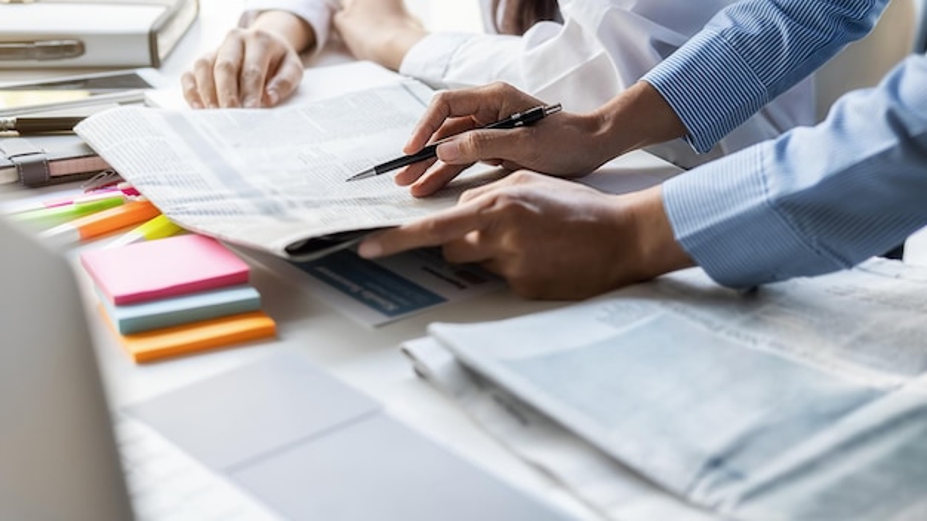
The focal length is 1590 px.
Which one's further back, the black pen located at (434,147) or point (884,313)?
The black pen located at (434,147).
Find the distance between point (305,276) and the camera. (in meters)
0.868m.
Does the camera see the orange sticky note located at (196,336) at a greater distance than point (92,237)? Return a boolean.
False
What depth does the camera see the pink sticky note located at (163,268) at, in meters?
0.826m.
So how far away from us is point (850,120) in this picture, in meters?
0.808m.
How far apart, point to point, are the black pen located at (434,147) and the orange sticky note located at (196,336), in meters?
0.227m.
